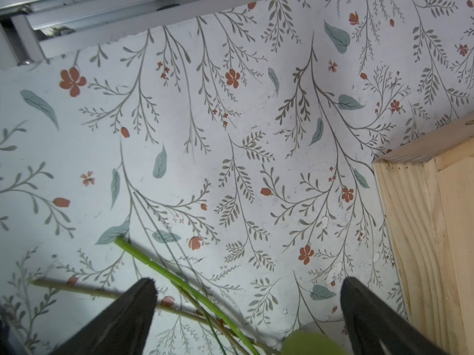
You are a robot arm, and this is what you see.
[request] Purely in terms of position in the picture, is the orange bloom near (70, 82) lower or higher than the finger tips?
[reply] In the picture, the orange bloom near (70, 82) appears higher than the finger tips.
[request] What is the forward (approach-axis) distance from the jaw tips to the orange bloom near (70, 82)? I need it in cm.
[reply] Depth-wise, along the approach, the orange bloom near (70, 82) lies in front of the fingers by 10.5 cm.
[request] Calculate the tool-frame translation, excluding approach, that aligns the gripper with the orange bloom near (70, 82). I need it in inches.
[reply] To center the orange bloom near (70, 82) on the tool axis, the gripper moves 5.5 in left and 3.1 in up.
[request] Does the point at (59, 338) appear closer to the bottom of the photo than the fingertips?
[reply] Yes.
